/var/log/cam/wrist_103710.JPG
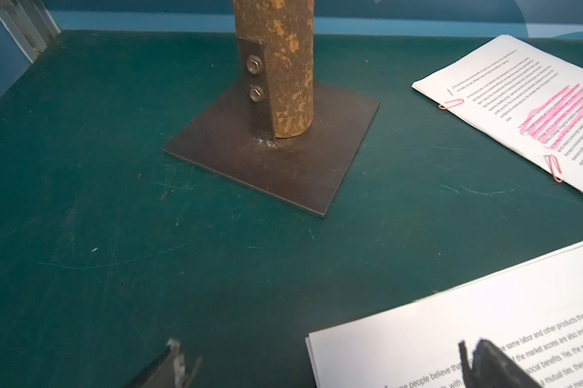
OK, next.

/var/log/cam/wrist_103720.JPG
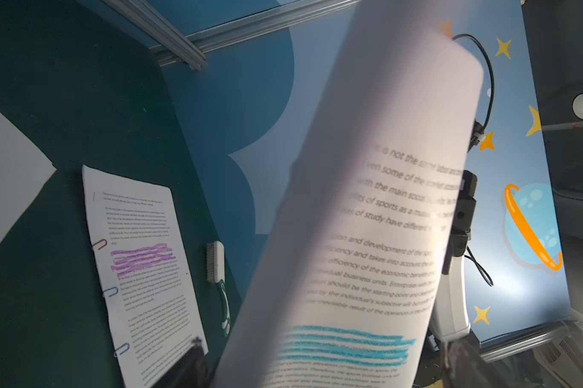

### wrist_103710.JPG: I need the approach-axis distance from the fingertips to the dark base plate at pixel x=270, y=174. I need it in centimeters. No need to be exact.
~13 cm.

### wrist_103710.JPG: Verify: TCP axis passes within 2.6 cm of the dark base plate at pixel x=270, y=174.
No.

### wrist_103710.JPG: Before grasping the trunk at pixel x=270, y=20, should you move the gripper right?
No.

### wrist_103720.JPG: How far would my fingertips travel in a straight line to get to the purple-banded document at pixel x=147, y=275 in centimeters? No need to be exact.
~42 cm.

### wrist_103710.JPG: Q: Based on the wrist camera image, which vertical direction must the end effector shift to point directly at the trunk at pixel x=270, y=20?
Up.

